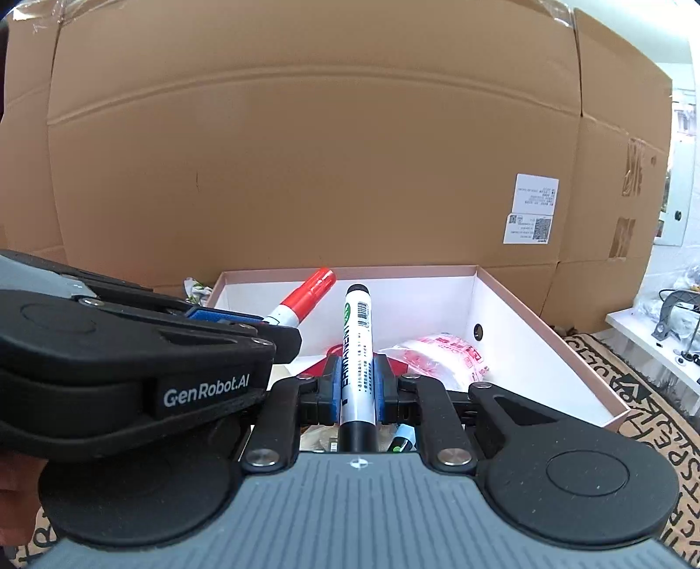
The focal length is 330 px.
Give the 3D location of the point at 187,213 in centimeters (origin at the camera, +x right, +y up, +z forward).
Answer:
(-18.0, 7.5, 30.3)

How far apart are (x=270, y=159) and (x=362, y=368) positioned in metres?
0.246

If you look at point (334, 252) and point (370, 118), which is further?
point (334, 252)

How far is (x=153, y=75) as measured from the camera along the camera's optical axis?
0.232m

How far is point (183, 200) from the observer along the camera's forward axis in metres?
0.296

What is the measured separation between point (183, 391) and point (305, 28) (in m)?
0.329

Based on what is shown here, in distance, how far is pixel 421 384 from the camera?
0.096 meters

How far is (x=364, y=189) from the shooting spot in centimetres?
32.7

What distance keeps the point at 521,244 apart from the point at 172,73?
0.457 m

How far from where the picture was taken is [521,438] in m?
0.059

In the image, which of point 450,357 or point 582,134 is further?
point 582,134

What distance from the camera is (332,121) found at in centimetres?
29.1

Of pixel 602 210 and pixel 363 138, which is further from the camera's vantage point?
pixel 602 210

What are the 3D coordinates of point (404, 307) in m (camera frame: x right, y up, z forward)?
(0.053, -0.027, 0.391)

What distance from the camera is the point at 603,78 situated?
302 millimetres

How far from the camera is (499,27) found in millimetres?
264

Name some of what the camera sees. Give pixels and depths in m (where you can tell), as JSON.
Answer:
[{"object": "pink-printed plastic packet", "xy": [442, 355], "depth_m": 0.310}, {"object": "black cap", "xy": [358, 437], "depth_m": 0.097}, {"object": "patterned mat", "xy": [635, 394]}]

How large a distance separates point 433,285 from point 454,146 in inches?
6.41
